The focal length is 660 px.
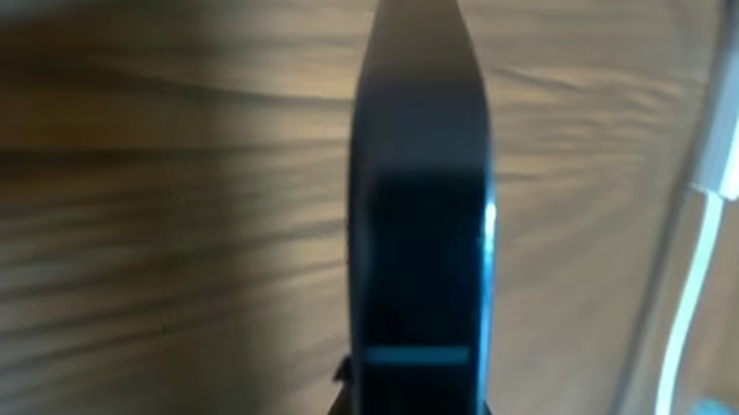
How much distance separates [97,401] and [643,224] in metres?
0.340

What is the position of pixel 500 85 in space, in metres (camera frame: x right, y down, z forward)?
(0.043, -0.040, 0.209)

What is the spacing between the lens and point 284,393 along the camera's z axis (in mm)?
170

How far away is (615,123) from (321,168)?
19.6 centimetres

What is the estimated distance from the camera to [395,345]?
0.177 feet

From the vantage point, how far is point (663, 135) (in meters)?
0.367

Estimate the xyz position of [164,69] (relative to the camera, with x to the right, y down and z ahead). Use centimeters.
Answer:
(-3.6, -2.5, 11.8)

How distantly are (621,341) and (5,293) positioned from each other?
38.8cm

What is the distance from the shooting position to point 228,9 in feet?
0.409

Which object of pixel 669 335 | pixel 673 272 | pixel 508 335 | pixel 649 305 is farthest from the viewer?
pixel 669 335

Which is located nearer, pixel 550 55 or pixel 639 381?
pixel 550 55

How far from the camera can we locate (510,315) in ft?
0.878

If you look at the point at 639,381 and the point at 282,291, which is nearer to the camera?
the point at 282,291

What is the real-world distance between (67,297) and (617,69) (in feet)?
0.811

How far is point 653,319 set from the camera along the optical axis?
47.4 cm

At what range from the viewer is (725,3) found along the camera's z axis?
400 millimetres

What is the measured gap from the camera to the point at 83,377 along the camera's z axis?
4.88 inches

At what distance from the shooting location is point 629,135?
323 millimetres

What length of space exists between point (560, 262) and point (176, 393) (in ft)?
0.656

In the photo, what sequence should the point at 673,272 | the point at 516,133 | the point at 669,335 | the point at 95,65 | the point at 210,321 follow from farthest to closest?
the point at 669,335, the point at 673,272, the point at 516,133, the point at 210,321, the point at 95,65

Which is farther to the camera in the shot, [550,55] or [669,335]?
[669,335]

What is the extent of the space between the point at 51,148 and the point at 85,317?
3.2 centimetres

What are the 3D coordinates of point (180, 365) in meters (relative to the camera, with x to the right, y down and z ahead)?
(-0.039, 0.033, 0.141)
